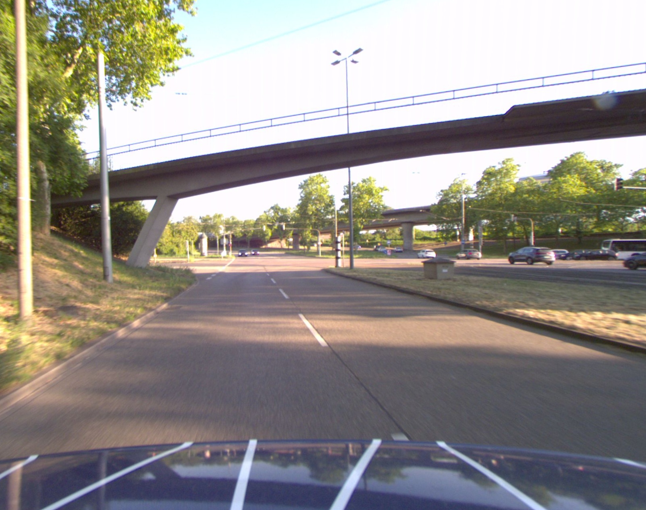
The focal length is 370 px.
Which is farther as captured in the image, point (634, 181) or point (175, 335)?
point (634, 181)

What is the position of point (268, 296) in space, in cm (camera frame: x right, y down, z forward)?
(-220, 159, 1374)

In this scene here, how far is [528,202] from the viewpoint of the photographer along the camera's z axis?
71.6 m

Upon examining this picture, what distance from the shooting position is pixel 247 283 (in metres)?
18.0

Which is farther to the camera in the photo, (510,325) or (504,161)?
(504,161)

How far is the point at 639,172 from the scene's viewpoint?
7570 cm

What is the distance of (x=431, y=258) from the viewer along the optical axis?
6099 centimetres

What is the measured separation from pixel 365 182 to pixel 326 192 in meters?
9.37

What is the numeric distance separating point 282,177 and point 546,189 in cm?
6708

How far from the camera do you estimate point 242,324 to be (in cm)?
822

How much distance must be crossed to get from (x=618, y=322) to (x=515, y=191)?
7277 cm

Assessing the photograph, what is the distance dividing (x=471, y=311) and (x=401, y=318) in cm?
166

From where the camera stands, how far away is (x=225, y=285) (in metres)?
17.7

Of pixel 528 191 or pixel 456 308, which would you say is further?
pixel 528 191

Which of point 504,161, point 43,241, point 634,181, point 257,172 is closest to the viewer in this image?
point 43,241

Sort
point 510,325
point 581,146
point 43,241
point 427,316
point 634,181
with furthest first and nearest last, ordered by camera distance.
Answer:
point 634,181 > point 581,146 > point 43,241 > point 427,316 > point 510,325

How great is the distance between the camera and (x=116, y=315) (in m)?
8.17

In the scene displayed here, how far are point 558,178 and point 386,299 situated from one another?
81677 mm

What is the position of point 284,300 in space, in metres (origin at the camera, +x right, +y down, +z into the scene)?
(-1.49, 1.60, 12.78)

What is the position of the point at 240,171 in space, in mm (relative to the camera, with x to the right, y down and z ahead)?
(-4278, -4154, 17856)

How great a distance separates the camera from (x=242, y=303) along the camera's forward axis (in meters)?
11.4

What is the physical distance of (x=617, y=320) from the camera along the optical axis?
8.90 meters

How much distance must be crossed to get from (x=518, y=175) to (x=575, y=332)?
73948 millimetres
